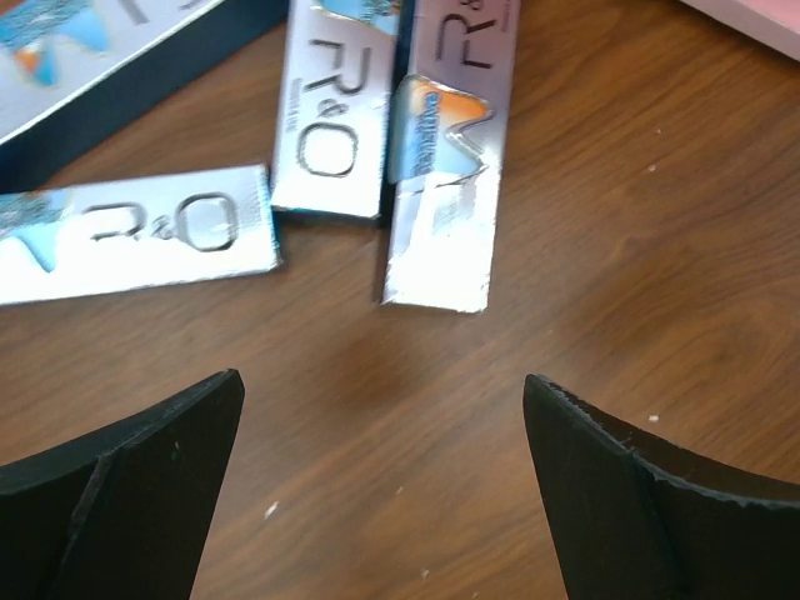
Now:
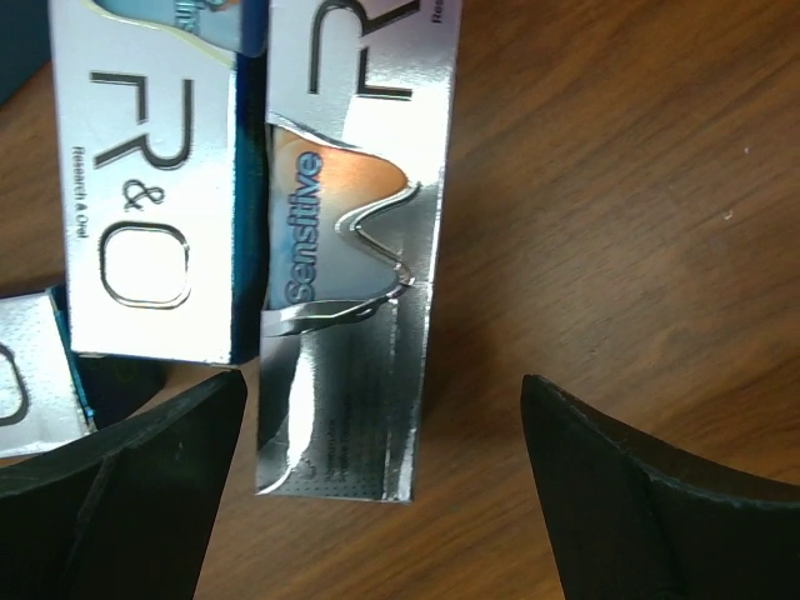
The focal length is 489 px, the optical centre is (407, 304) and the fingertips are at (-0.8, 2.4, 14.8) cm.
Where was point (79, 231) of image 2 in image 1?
[290, 127]
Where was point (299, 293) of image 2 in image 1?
[423, 170]
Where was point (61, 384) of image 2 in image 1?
[260, 227]
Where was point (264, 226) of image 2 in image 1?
[400, 133]
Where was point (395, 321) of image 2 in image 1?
[477, 188]
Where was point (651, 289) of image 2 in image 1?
[613, 211]
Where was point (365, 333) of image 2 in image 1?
[461, 193]
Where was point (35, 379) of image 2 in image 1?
[244, 221]
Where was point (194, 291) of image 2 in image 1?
[357, 167]
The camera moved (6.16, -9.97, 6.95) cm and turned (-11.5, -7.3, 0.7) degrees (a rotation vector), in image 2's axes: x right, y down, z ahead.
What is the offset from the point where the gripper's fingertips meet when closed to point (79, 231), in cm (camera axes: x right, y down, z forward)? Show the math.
In image 1: (290, 127)
Lens distortion: small
Without the rotation = (290, 127) rotated by (11.5, 7.3, -0.7) degrees = (343, 13)
Shift in x = 343 - 79 = 264 px
Pixels from centre = 343 - 407 = -64 px
Depth = (focal length · move right - pixels from centre · move ahead) / shift = (489 · 6.16 - (-64) · 6.95) / 264 = (3012.24 - (-444.8)) / 264 = 3457.04 / 264 = 13.1 cm
Right of the camera = (x - centre x) · depth / focal length = (79 - 407) · 13.1 / 489 = -8.8 cm
Down from the camera = (y - centre y) · depth / focal length = (231 - 304) · 13.1 / 489 = -2.0 cm
Offset = (right, down, depth) - fingertips = (-8.8, -2.0, 13.1) - (-0.8, 2.4, 14.8) = (-8.0, -4.4, -1.7) cm
Would the fingertips close on that exact spot? no
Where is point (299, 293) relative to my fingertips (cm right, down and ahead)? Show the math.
In image 1: (423, 170)
Lens distortion: small
Without the rotation = (423, 170) rotated by (11.5, 7.3, -0.7) degrees = (488, 53)
Shift in y = 53 - 293 = -240 px
Pixels from centre = 53 - 304 = -251 px
Depth = (focal length · move down - pixels from centre · move ahead) / shift = (489 · (-9.97) - (-251) · 6.95) / (-240) = (-4875.33 - (-1744.45)) / (-240) = -3130.88 / (-240) = 13.0 cm
Right of the camera = (x - centre x) · depth / focal length = (299 - 407) · 13.0 / 489 = -2.9 cm
Down from the camera = (y - centre y) · depth / focal length = (293 - 304) · 13.0 / 489 = -0.3 cm
Offset = (right, down, depth) - fingertips = (-2.9, -0.3, 13.0) - (-0.8, 2.4, 14.8) = (-2.1, -2.7, -1.8) cm
Would the fingertips close on that exact spot? no
